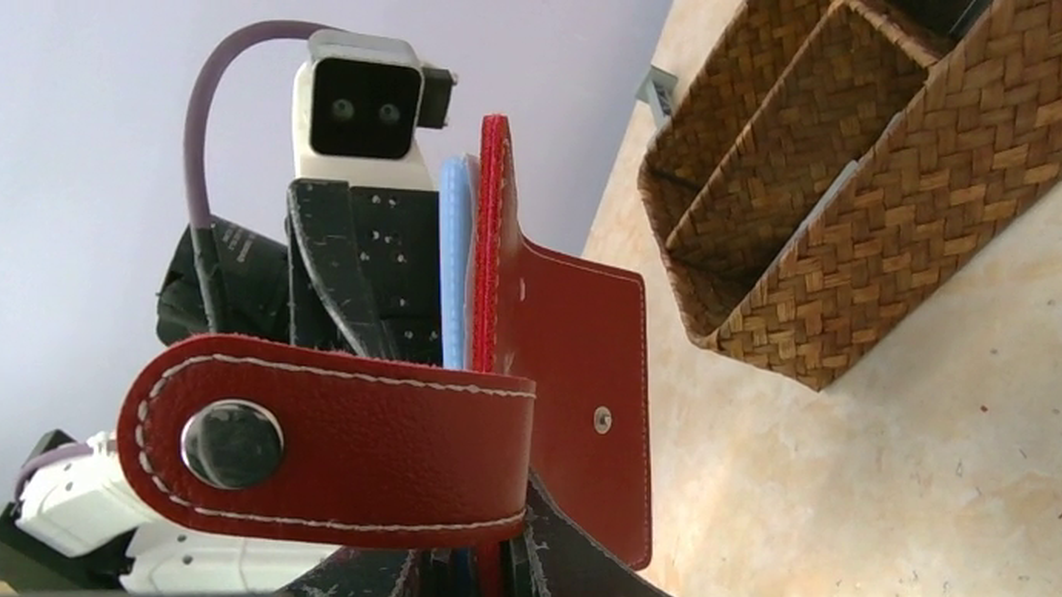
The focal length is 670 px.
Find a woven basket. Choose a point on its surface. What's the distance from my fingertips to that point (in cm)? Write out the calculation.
Where the fingertips would meet: pixel (479, 466), depth ≈ 14.9 cm
Woven basket: pixel (1038, 85), depth ≈ 23.2 cm
Ahead = object depth - fingertip depth = 23.2 - 14.9 = 8.3 cm
Right of the fingertips ≈ 19.5 cm
Down from the fingertips ≈ -12.2 cm
Total distance = sqrt(ahead^2 + right^2 + down^2) = sqrt(8.3^2 + 19.5^2 + (-12.2)^2) = 24.5 cm
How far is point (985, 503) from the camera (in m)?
0.253
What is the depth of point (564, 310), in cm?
17.6
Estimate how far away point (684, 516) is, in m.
0.431
